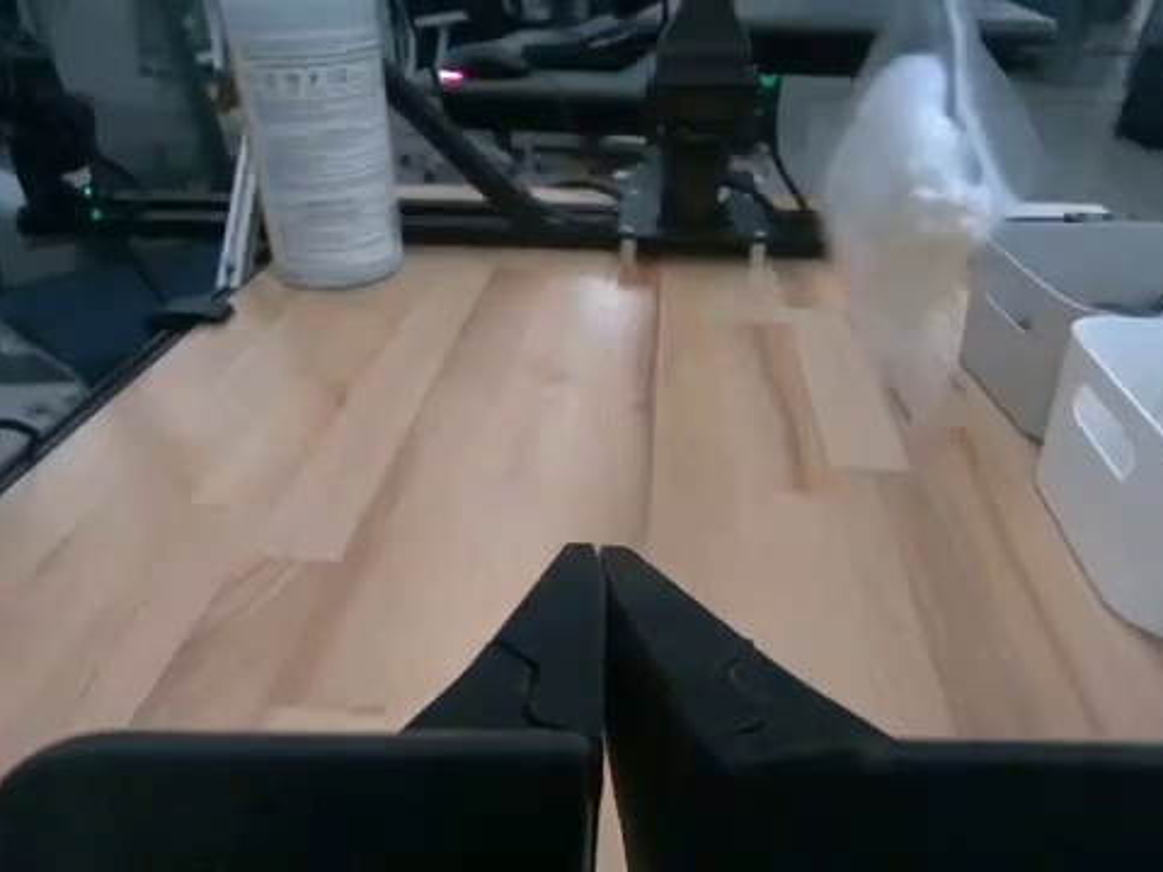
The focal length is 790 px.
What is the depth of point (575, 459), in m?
0.421
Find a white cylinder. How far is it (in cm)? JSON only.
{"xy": [301, 39], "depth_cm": 52.5}
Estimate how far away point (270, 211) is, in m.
0.604
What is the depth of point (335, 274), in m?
0.616
